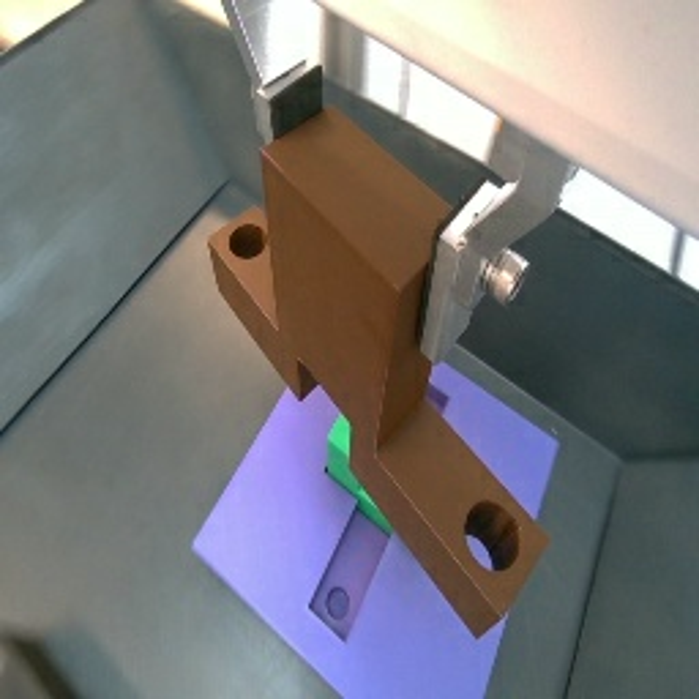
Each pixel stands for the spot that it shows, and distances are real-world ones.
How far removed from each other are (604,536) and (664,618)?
3.00 inches

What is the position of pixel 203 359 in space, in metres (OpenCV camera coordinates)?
(-0.152, 0.008, 0.469)

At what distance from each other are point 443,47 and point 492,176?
347mm

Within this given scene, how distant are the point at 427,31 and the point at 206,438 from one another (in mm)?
404

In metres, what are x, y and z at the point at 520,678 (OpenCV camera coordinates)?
(0.150, 0.208, 0.355)

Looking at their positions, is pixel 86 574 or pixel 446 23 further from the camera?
pixel 86 574

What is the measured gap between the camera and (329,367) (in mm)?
158

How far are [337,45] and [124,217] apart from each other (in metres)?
0.285

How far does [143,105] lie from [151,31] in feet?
0.228

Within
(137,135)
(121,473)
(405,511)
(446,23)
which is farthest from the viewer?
(137,135)

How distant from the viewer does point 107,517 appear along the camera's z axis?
39.9 cm

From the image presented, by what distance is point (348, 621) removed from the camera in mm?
339

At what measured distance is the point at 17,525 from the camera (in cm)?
39.4

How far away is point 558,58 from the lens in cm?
6.3

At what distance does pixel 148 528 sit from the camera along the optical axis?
396 millimetres

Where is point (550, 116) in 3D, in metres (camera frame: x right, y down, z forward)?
(0.033, -0.028, 0.067)

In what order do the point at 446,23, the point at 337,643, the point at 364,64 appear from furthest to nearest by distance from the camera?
the point at 364,64, the point at 337,643, the point at 446,23

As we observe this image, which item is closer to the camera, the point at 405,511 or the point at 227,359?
the point at 405,511

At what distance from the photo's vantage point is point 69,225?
0.464 m

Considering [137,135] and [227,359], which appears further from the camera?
[137,135]

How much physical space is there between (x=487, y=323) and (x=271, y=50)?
14.81 inches

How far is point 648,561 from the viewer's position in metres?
0.363

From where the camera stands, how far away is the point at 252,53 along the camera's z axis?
0.125 metres
